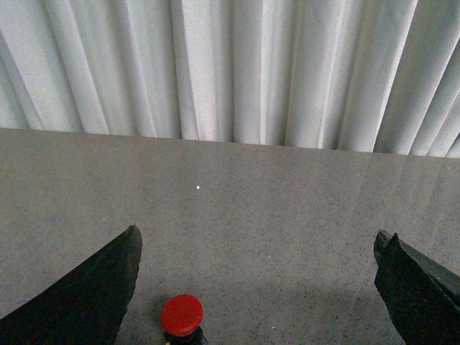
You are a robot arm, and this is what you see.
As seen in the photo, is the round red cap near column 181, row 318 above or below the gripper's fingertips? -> below
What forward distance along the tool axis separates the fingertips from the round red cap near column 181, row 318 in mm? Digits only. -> 80
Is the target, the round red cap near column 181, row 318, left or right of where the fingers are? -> left
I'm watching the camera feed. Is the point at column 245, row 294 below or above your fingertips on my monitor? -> below
